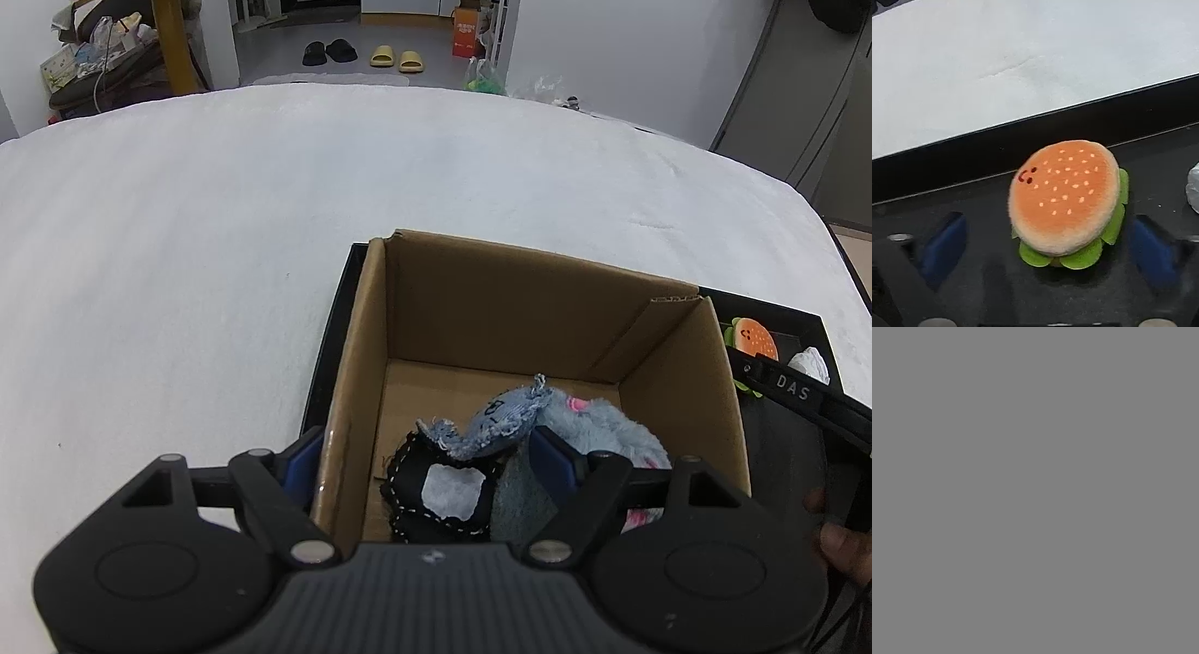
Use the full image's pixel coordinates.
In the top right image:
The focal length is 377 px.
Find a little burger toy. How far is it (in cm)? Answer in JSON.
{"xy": [1069, 201], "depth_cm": 15.1}
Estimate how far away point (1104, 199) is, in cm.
14.9
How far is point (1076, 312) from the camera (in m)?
0.147
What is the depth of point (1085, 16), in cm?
33.3
